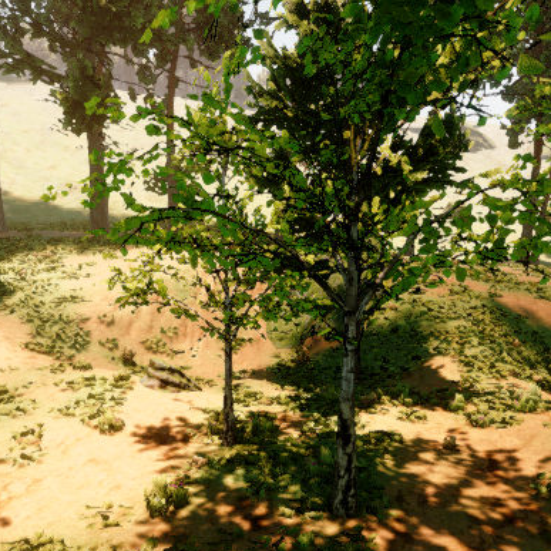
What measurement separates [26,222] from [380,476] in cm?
3475

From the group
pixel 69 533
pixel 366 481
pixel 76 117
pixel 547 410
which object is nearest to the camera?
pixel 69 533

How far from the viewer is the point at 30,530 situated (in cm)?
631

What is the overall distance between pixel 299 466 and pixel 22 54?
2770 centimetres

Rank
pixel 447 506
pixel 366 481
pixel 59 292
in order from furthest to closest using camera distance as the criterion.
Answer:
pixel 59 292 → pixel 366 481 → pixel 447 506

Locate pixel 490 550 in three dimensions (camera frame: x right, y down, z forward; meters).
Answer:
(2.97, 3.81, 5.86)

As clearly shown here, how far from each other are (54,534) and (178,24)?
29.6 m

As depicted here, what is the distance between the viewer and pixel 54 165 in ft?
166

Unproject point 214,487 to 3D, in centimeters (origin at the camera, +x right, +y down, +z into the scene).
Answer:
(-109, 379, 768)

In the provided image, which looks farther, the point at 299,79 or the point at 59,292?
the point at 59,292

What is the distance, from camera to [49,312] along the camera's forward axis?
17.4 m

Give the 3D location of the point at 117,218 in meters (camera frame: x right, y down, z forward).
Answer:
(-13.16, -4.48, 38.87)

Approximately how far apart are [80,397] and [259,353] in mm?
8201

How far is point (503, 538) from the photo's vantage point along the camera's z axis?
613 cm

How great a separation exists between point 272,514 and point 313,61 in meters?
12.0

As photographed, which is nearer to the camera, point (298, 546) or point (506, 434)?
point (298, 546)

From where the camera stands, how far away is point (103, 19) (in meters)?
25.9

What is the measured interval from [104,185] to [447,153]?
31.6ft

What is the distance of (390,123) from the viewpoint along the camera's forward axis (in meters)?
6.55

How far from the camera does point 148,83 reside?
105 feet

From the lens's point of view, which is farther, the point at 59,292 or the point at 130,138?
the point at 130,138

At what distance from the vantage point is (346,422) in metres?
6.69

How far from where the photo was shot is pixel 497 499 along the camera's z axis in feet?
23.9
